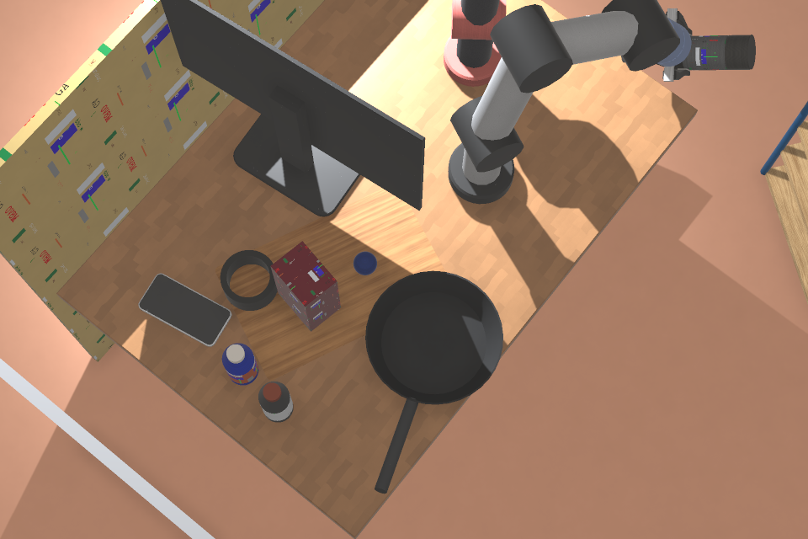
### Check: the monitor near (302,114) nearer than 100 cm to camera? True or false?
False

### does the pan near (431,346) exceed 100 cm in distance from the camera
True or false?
True

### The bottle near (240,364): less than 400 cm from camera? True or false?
True

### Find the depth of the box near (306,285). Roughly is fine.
231 cm

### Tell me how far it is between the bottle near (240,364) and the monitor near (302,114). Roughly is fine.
43 cm

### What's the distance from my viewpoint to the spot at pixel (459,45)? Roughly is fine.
253 cm

